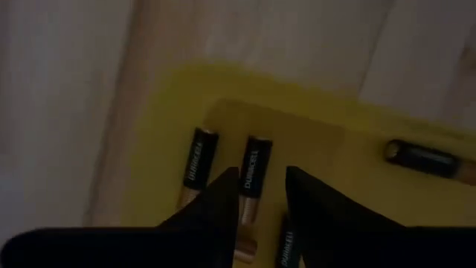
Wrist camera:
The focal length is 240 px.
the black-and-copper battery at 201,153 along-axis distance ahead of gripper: 2.3cm
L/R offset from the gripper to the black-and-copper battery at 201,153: 3.1cm to the left
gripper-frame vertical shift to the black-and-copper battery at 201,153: 0.2cm up
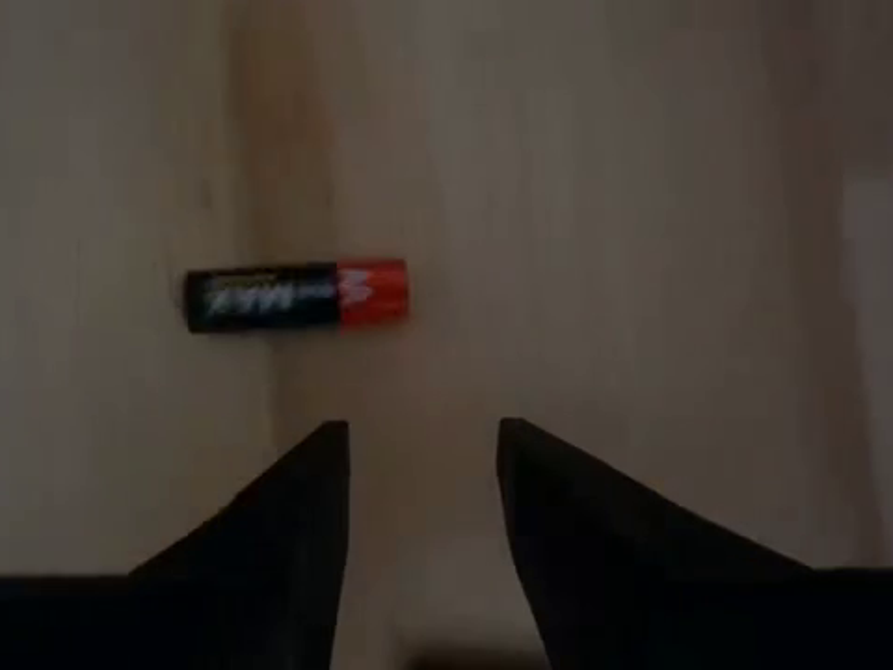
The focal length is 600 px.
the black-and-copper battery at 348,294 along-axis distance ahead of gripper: 3.6cm
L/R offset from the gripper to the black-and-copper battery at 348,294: 1.5cm to the left
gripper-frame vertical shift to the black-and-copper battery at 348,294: 1.8cm up
